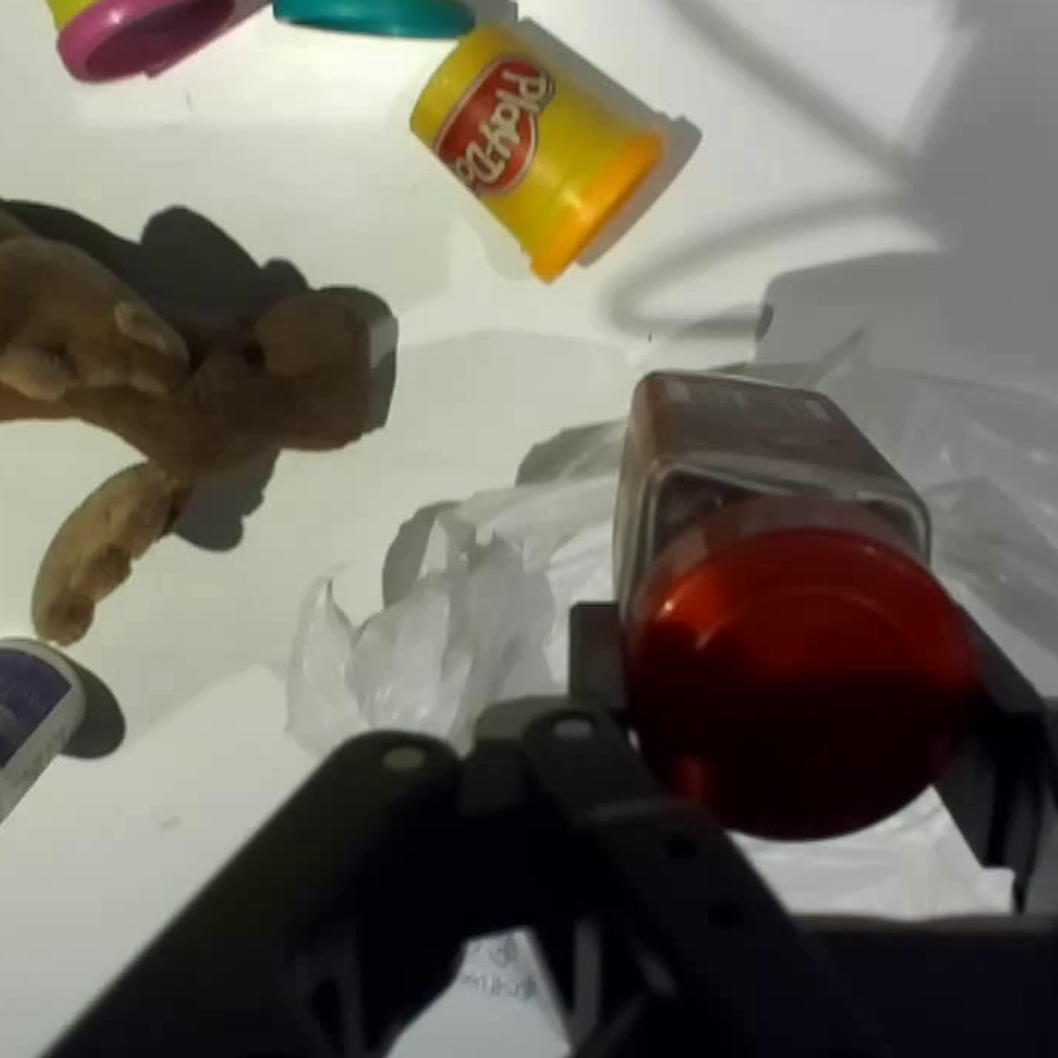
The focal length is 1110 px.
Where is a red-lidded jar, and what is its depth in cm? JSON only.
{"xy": [795, 628], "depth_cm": 13.5}
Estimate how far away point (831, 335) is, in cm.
33.8
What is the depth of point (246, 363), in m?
0.312
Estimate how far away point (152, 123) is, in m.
0.327
